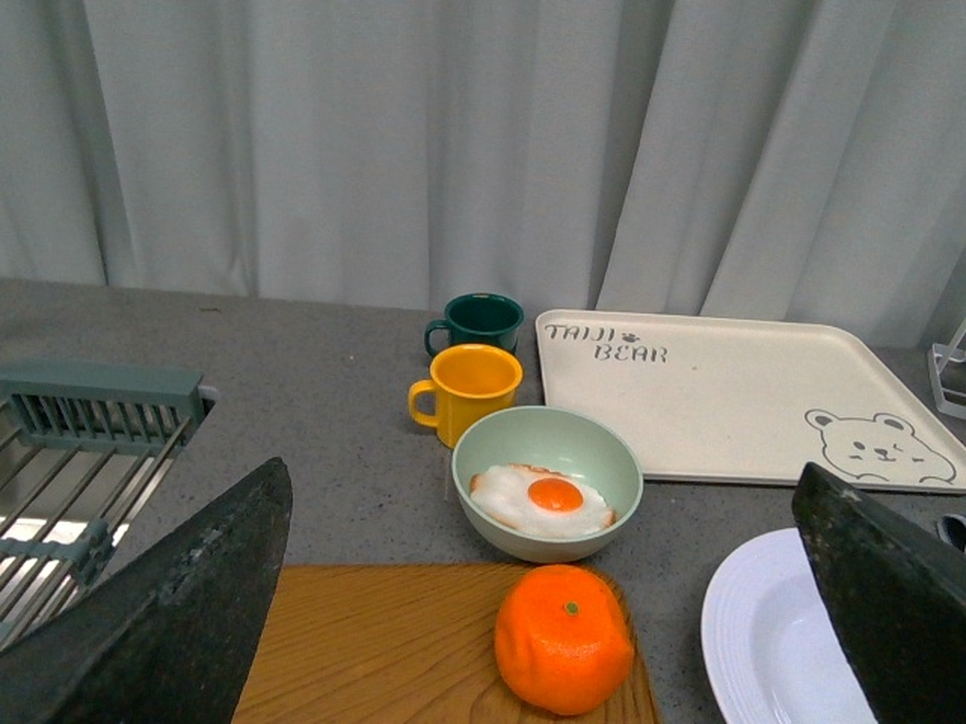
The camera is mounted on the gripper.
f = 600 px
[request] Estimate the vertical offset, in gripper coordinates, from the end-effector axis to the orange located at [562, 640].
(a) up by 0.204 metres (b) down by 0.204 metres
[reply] (b)
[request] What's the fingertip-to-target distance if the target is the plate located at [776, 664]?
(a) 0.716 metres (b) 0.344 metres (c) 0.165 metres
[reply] (b)
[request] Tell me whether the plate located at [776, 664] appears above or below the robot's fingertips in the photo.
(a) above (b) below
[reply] (b)
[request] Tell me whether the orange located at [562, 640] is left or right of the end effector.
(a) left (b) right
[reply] (b)
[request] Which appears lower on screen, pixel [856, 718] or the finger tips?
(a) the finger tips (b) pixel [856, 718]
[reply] (b)
